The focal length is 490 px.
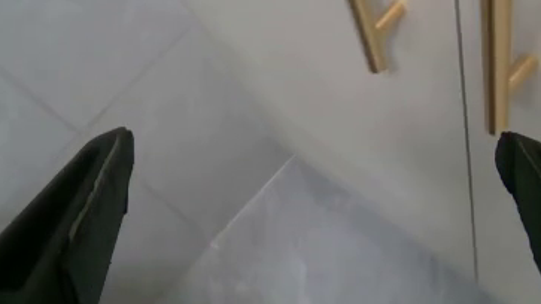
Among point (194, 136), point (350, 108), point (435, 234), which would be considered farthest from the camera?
point (194, 136)

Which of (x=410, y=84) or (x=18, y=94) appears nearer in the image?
(x=410, y=84)

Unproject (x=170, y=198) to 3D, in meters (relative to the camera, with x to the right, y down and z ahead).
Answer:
(-0.167, 0.081, 0.831)

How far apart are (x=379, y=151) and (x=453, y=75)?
0.223m

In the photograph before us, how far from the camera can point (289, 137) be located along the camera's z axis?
80.2cm

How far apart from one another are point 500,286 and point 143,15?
22.29 inches

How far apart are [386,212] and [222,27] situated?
36.2cm

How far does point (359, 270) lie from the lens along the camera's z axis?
0.822 meters

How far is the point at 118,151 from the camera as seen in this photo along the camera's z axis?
114 mm

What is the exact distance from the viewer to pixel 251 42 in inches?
21.71

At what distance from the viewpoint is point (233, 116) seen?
2.685ft

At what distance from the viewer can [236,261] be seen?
924mm

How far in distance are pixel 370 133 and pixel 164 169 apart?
0.400 metres

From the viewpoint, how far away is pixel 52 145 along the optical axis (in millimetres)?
647

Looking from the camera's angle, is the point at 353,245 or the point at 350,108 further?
the point at 353,245

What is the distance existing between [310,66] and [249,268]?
53.7 centimetres

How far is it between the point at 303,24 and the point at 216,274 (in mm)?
638

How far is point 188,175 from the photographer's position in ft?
2.708

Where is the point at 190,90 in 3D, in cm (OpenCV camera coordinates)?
(-11.8, -9.3, 73.3)

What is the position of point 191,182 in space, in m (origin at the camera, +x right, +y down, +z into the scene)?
(-0.133, 0.053, 0.839)

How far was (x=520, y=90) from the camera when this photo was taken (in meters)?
0.251

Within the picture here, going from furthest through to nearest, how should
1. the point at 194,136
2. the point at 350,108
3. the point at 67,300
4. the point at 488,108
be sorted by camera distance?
the point at 194,136, the point at 350,108, the point at 488,108, the point at 67,300

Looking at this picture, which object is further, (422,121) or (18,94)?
(18,94)
